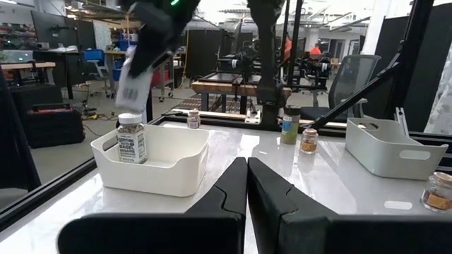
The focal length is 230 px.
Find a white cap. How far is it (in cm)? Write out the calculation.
Location: (128, 118)
Edge pixels: (119, 118), (141, 118)
Apparent size = 141 - 119 = 22 px
Actual size ≈ 3.6 cm
Distance = focal length · actual size / apparent size = 230 · 3.6 / 22 = 37.6 cm
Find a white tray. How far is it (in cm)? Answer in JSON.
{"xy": [168, 176], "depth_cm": 36.7}
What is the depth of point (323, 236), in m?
0.04
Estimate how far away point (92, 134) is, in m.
2.95
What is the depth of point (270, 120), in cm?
73.8
